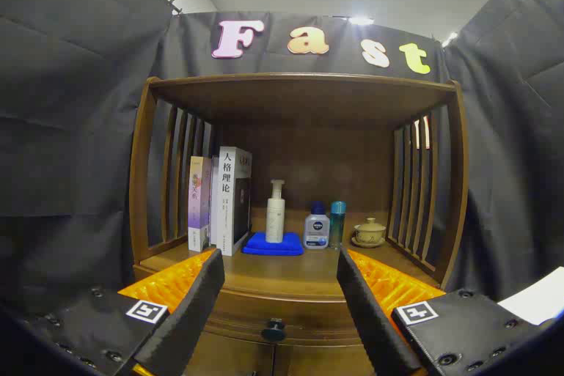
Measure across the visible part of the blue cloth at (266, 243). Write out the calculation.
Real size ≈ 12.4 cm
Edges: (246, 243), (301, 244)
Apparent size = √((301 − 246)² + (244 − 243)²) = 55 px
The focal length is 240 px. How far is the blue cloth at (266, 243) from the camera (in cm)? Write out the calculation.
Depth = focal length × real size / apparent size = 240 × 12.4 / 55 = 54.1 cm
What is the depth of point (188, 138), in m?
0.553
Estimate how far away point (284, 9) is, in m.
2.081
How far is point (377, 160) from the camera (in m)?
0.658
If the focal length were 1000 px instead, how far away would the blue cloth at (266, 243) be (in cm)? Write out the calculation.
Depth = focal length × real size / apparent size = 1000 × 12.4 / 55 = 225.5 cm
